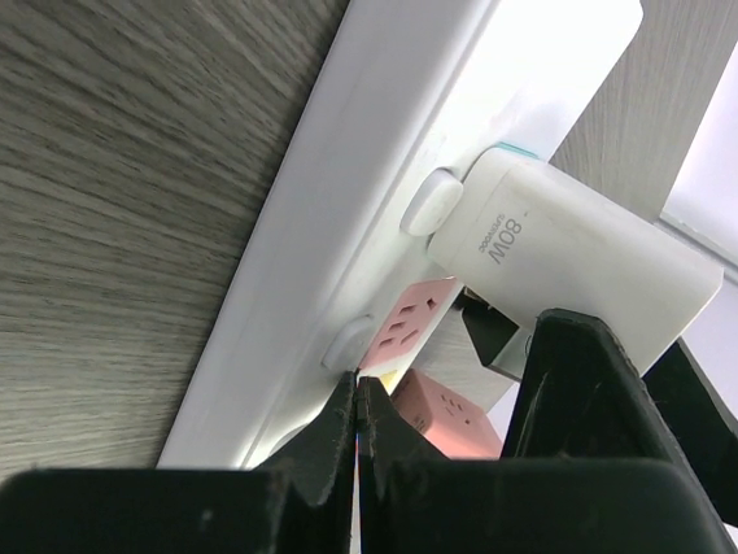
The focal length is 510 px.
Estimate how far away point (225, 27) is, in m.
0.085
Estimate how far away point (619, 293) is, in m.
0.109
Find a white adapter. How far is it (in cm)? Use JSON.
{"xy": [537, 243], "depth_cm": 11.6}
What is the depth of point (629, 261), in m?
0.106
